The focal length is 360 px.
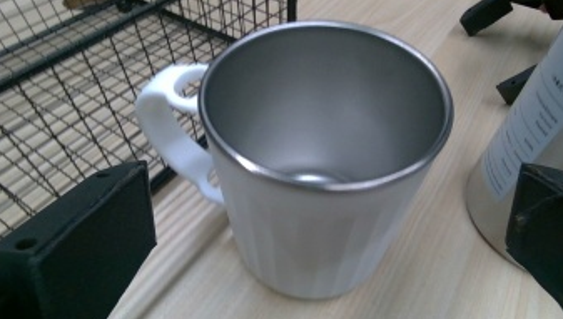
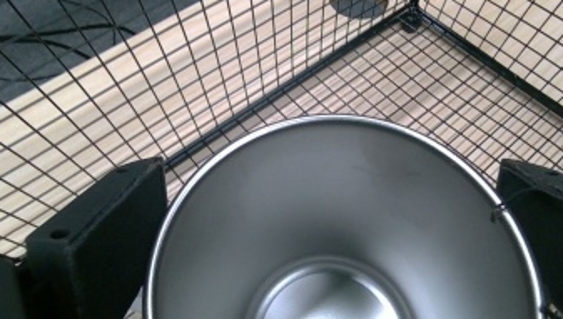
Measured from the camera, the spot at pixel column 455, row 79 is 254 mm away.
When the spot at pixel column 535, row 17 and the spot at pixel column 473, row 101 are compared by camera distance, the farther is the spot at pixel column 535, row 17.
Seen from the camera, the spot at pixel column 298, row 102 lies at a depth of 249 mm.
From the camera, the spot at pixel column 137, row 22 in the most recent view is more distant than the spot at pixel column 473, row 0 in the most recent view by 914 mm.
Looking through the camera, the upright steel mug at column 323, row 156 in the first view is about 204 mm away.
